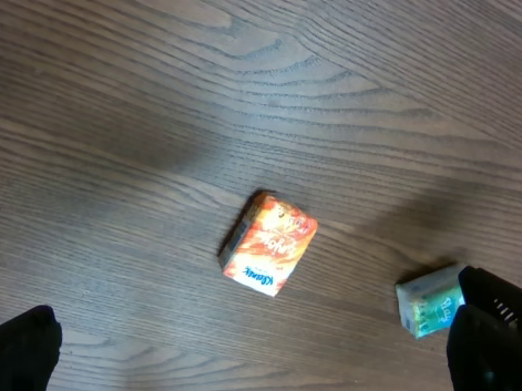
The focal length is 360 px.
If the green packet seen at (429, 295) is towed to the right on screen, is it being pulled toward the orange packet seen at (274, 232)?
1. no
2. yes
1
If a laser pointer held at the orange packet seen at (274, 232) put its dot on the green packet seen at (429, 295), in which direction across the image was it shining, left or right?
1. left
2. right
2
